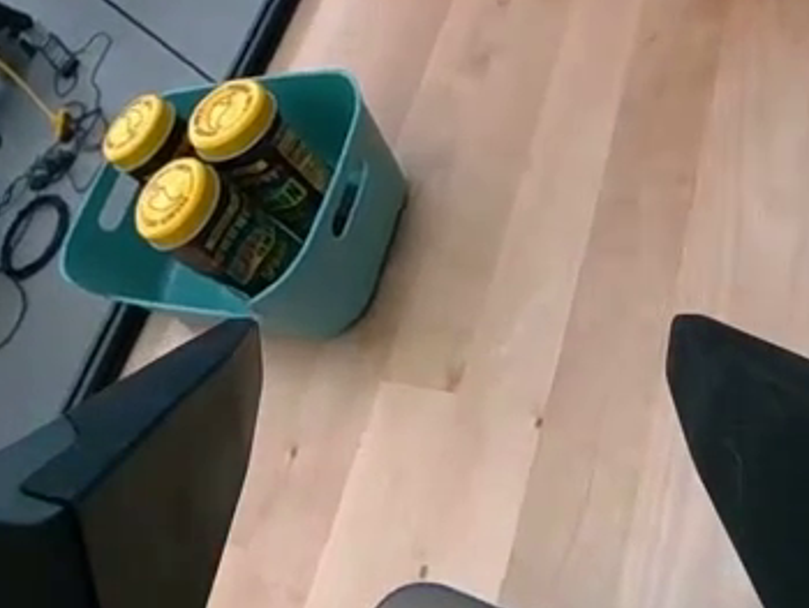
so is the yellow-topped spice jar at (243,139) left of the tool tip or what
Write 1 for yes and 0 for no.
1
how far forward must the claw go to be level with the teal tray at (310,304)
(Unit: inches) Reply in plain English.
The teal tray is 10.0in ahead.
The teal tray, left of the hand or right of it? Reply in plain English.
Left.
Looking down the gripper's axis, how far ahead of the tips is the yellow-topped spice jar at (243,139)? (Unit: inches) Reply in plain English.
Looks like 11.3in.
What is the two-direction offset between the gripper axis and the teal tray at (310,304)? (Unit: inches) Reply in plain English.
To line the gripper up with the teal tray at (310,304) in its own frame, it should move 1.9in left and 4.5in down.
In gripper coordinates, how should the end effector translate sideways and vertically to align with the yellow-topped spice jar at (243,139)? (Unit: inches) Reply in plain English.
It's 3.4in left and 1.4in down in the gripper's frame.
